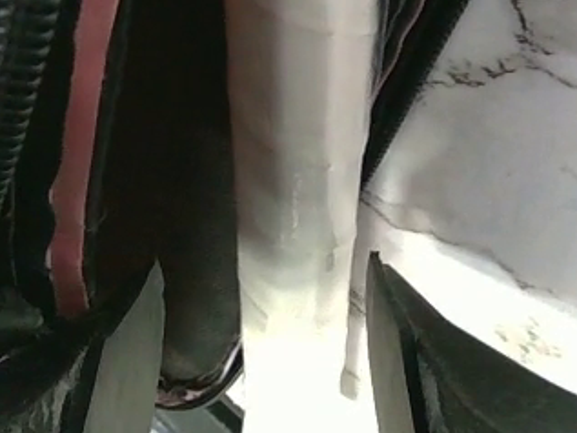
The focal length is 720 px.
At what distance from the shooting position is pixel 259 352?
6.10 inches

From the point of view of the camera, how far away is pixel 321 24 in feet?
0.322

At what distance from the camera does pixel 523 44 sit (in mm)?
116

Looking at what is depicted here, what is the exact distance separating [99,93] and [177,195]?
0.073m

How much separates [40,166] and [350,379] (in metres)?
0.159

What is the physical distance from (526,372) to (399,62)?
2.43 inches

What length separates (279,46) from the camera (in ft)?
0.332

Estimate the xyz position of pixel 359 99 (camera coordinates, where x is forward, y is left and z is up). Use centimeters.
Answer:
(11.2, -1.1, 1.9)

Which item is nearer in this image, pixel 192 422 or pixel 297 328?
pixel 297 328

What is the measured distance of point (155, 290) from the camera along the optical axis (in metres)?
0.137

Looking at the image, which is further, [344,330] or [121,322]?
[344,330]

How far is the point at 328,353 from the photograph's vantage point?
0.155 meters

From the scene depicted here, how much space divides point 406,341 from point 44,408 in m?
0.049

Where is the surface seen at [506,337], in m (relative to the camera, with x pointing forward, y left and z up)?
(0.159, -0.048, -0.027)

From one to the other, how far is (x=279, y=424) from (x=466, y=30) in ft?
0.329

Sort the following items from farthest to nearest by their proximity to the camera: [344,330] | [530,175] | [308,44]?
[344,330], [530,175], [308,44]

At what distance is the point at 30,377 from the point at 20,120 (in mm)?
40

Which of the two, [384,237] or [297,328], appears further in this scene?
[384,237]

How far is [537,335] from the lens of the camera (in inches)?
6.02

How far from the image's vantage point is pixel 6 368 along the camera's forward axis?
0.297 ft

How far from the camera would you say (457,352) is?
0.317ft

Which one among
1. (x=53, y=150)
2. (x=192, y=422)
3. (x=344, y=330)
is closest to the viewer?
(x=53, y=150)

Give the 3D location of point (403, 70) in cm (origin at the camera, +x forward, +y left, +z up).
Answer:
(13.0, -2.1, 2.7)
